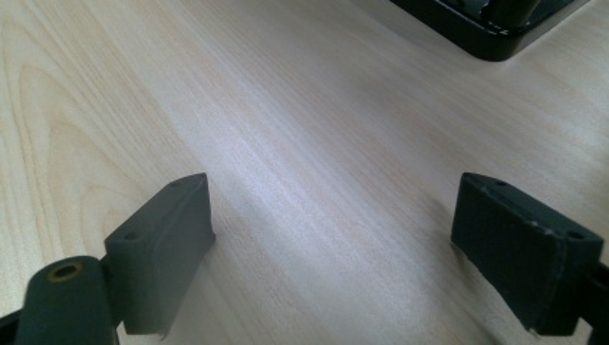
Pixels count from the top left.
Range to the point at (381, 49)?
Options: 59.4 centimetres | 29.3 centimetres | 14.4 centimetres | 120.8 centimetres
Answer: 14.4 centimetres
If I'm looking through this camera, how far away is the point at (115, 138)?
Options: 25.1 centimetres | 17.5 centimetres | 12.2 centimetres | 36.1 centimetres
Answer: 12.2 centimetres
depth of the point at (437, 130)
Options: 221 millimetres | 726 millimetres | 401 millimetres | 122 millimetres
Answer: 122 millimetres
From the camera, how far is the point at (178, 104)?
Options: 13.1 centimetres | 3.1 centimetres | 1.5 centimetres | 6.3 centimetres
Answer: 13.1 centimetres
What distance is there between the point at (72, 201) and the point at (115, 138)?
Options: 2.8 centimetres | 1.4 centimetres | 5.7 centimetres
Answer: 2.8 centimetres
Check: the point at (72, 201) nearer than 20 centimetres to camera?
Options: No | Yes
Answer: Yes
